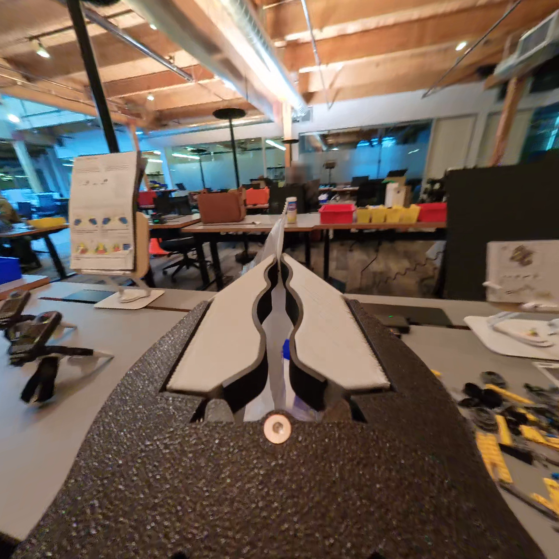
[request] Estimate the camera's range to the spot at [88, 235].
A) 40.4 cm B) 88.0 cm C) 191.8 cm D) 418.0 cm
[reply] B
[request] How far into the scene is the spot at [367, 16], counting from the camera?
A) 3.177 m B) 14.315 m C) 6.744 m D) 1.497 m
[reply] A
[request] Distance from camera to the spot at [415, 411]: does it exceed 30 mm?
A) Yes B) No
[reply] A
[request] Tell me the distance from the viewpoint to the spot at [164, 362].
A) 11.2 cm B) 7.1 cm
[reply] B
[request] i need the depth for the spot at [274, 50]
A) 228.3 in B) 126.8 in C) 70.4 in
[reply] B
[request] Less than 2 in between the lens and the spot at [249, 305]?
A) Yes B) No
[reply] B
